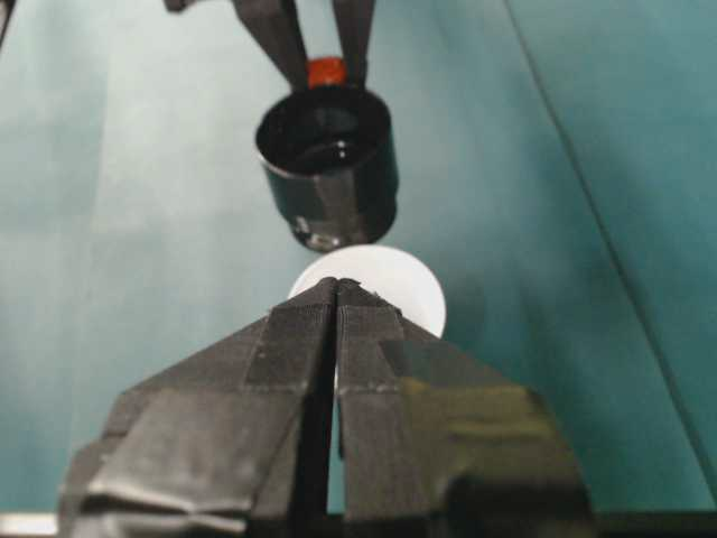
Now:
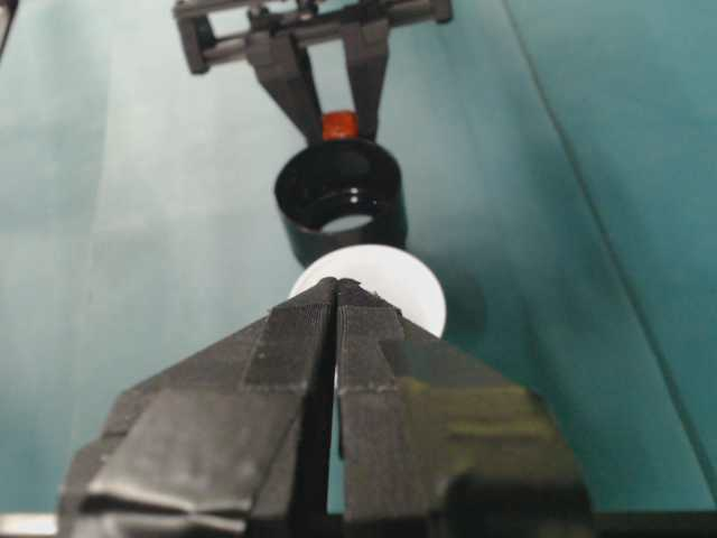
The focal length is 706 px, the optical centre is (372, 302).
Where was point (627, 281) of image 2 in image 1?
[628, 281]
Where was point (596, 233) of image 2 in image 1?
[596, 232]
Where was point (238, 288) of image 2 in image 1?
[237, 288]
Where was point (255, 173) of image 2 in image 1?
[255, 172]
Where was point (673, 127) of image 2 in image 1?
[674, 125]
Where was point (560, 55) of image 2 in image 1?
[560, 53]
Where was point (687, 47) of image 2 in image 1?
[687, 45]
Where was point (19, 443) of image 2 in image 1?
[19, 443]
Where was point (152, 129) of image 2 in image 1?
[151, 128]
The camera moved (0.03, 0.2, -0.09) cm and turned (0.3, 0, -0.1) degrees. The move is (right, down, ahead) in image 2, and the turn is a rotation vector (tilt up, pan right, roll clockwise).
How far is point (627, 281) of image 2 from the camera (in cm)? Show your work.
In image 1: (628, 281)
Lens distortion: small
Corrected for the turn = (628, 281) rotated by (-0.3, 0, 0.1) degrees = (628, 285)
Parallax in y = 285 − 281 = 4 px, too small to triangulate
Estimated depth ≈ 41.4 cm
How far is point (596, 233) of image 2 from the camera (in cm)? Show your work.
In image 1: (596, 232)
Lens distortion: small
Corrected for the turn = (596, 232) rotated by (-0.3, 0, 0.1) degrees = (596, 236)
Parallax in y = 236 − 233 = 3 px, too small to triangulate
Estimated depth ≈ 43.7 cm
